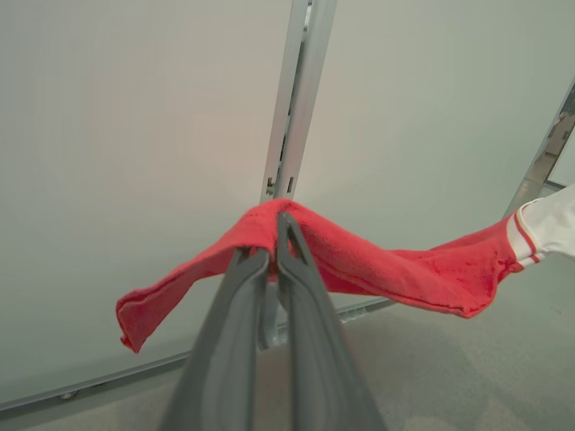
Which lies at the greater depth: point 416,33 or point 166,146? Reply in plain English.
Point 416,33 is the farther one.
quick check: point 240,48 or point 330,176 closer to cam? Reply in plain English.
It looks like point 240,48 is nearer.
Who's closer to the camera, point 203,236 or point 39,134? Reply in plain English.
Point 39,134.
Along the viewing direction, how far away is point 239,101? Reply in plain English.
Roughly 43.1 centimeters from the viewpoint.
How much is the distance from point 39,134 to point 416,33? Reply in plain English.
60.9 centimeters
